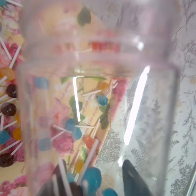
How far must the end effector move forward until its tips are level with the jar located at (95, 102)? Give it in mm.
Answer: 79 mm
